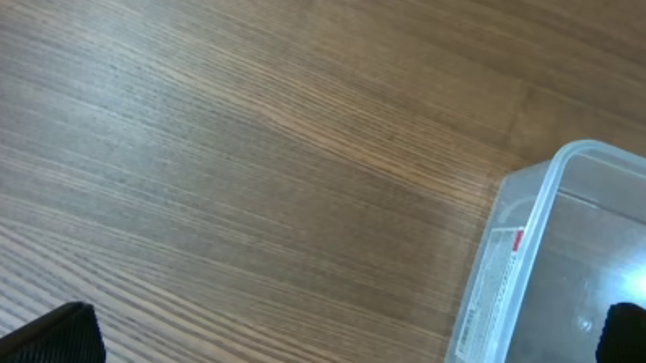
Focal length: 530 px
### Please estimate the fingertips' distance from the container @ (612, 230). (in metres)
I'd put it at 0.331 metres.

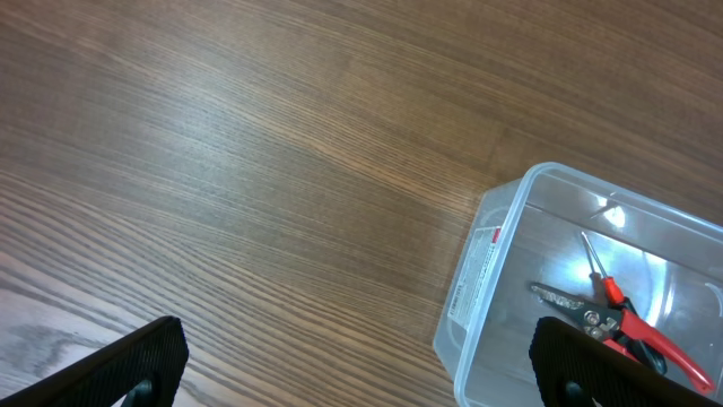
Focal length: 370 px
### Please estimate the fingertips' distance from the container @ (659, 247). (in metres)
I'd put it at 0.394 metres.

